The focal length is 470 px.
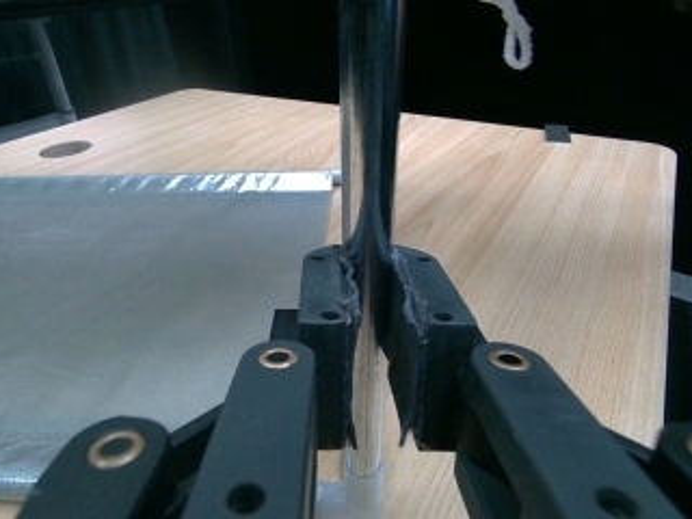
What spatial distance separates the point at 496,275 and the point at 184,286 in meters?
0.17

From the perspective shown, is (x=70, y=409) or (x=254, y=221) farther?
(x=254, y=221)

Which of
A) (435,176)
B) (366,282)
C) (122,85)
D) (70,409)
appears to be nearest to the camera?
(366,282)

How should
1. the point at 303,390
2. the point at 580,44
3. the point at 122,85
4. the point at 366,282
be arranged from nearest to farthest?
the point at 303,390 → the point at 366,282 → the point at 580,44 → the point at 122,85

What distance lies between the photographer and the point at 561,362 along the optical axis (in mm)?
206

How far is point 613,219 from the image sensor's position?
31.6cm

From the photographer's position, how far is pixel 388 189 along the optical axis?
0.09m

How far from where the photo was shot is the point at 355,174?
0.284 feet

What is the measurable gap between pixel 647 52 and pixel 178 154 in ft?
2.48

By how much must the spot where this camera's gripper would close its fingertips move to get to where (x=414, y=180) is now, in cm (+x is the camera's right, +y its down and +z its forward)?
(5.0, -7.0, 26.0)

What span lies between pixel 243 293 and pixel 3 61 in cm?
179.7

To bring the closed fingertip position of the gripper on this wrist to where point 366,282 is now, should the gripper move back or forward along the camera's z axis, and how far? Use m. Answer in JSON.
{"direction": "back", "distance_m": 0.019}

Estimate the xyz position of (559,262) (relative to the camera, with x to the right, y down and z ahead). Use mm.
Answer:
(120, 2, 272)

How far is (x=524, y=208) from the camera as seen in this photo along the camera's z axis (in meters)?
0.33

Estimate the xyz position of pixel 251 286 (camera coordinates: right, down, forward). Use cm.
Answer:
(-5.2, 1.5, 25.6)

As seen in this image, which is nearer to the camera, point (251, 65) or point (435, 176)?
point (435, 176)

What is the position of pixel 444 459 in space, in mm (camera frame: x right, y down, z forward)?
(34, 70, 167)

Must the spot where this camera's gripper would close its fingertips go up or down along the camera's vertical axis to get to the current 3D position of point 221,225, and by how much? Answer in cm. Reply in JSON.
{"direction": "up", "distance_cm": 3.0}

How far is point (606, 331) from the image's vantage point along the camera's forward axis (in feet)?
0.73

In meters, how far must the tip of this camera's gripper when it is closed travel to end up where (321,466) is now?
0.08

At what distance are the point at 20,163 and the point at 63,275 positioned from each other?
24.2 cm

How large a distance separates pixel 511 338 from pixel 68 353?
0.678 ft

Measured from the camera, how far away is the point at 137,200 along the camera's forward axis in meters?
0.35

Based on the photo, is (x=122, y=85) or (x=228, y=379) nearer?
(x=228, y=379)

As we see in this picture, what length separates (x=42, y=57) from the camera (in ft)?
4.79

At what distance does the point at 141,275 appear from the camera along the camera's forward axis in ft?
0.87

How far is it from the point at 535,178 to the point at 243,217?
227 mm
